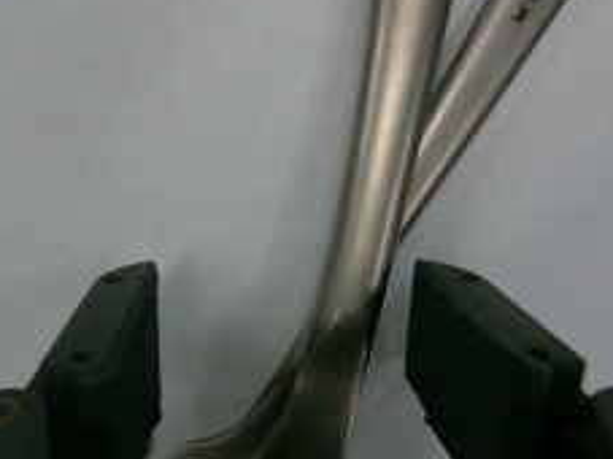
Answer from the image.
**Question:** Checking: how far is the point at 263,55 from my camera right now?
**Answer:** 4.4 inches

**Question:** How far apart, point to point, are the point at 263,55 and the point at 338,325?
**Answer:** 2.1 inches

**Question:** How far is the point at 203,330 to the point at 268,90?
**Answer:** 1.9 inches

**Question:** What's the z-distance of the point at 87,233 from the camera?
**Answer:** 4.3 inches

